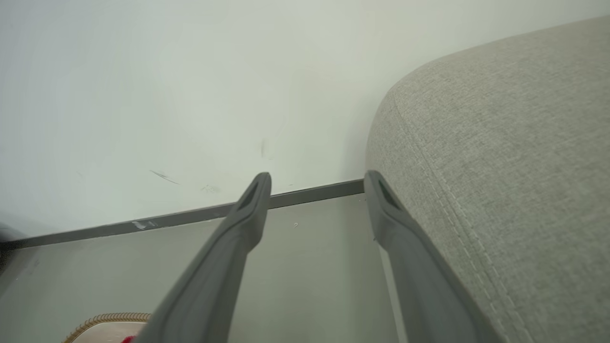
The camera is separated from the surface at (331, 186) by 0.512 metres.
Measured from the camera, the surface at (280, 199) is 0.523 metres away.
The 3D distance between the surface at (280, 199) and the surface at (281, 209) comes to 0.027 metres.
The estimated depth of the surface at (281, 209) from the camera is 0.536 metres.
